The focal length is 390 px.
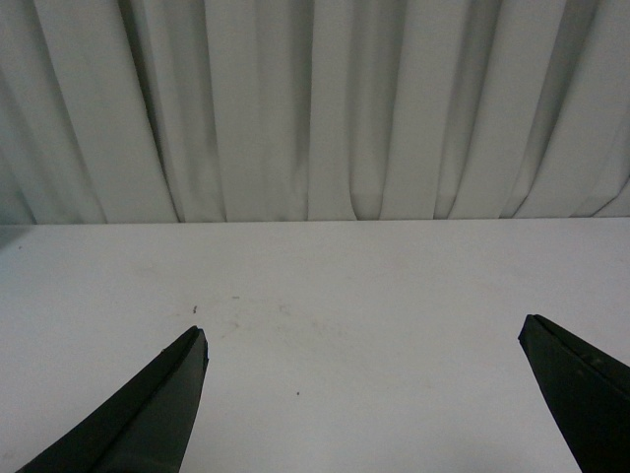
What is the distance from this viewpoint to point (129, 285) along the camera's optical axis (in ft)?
1.79

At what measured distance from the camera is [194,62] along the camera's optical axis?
481mm

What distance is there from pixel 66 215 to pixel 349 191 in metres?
0.43

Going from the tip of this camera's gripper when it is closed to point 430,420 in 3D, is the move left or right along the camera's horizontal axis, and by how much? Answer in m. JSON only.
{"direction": "right", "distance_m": 0.097}

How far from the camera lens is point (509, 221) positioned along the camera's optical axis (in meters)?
0.68

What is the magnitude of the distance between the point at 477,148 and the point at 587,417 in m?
0.54

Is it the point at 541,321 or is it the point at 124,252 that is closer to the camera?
the point at 541,321

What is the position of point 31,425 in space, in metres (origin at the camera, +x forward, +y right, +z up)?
(0.355, -0.260, -0.168)

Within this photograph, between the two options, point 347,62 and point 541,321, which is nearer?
point 541,321

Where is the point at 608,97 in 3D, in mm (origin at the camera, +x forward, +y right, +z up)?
(517, 391, 192)

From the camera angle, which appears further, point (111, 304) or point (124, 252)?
point (124, 252)

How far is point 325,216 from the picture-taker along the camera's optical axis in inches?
22.87

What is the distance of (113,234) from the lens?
0.65 m

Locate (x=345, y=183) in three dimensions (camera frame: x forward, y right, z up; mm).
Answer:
(564, 42, 83)

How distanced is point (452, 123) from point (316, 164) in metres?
0.20

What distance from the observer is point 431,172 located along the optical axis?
1.858 feet

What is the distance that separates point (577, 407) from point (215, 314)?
1.453 feet

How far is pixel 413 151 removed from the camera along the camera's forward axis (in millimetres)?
553

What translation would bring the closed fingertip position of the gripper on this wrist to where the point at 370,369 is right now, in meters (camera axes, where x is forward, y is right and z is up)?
(0.305, 0.049, -0.110)

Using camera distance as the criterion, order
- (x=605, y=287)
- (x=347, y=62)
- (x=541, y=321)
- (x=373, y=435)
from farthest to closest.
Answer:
(x=605, y=287) → (x=347, y=62) → (x=373, y=435) → (x=541, y=321)

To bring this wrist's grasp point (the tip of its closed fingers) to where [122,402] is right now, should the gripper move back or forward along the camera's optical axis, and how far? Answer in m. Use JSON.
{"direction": "back", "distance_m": 0.025}

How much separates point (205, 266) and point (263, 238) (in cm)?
10.1

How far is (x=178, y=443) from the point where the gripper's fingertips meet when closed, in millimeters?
47

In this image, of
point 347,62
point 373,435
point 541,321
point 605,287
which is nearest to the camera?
point 541,321

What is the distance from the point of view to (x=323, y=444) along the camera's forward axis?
1.096 feet

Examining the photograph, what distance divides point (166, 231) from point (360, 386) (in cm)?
42.2

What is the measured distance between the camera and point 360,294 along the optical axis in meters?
0.52
